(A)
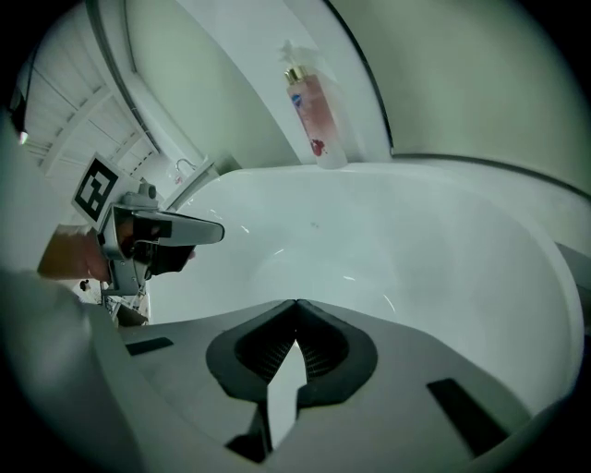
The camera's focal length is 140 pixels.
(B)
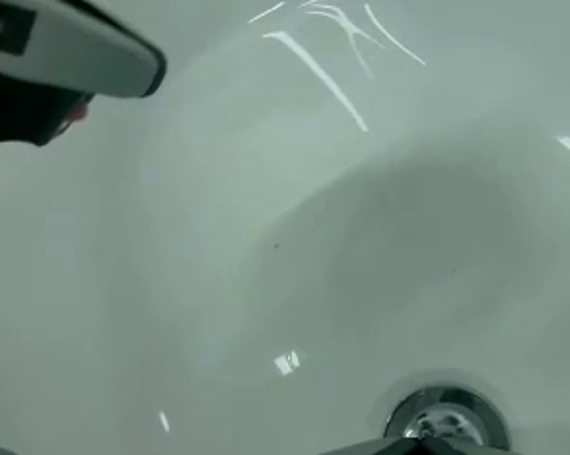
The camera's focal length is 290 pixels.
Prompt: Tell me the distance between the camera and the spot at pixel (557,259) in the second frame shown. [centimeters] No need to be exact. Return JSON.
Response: {"value_cm": 10}

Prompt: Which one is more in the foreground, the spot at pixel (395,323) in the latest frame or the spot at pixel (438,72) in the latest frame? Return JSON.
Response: {"value": "spot at pixel (395,323) in the latest frame"}

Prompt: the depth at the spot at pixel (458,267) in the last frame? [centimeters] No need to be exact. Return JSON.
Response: {"value_cm": 14}

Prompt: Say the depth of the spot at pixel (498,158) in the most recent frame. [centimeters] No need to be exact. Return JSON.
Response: {"value_cm": 14}

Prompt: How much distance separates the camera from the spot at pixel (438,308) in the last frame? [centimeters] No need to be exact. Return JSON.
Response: {"value_cm": 14}

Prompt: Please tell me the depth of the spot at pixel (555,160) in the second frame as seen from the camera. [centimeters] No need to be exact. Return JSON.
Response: {"value_cm": 12}

